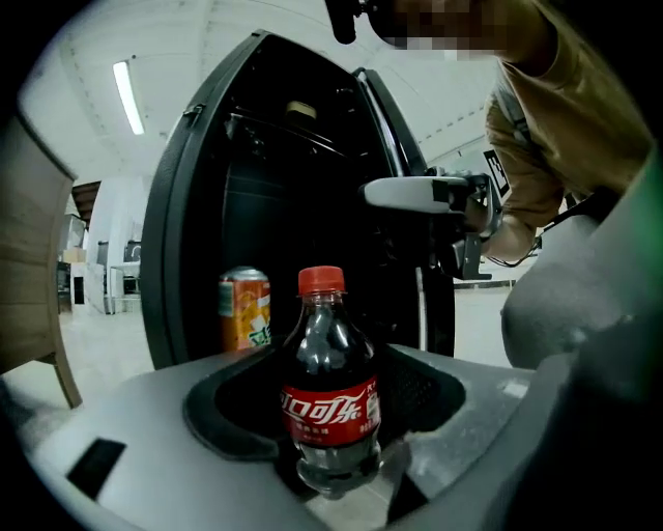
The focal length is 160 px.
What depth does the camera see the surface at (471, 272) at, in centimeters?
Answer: 13.0 cm
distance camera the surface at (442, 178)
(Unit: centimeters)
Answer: 10.6 cm
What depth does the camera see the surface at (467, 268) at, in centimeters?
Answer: 12.9 cm
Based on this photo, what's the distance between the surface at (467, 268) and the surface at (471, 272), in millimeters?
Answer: 9 mm
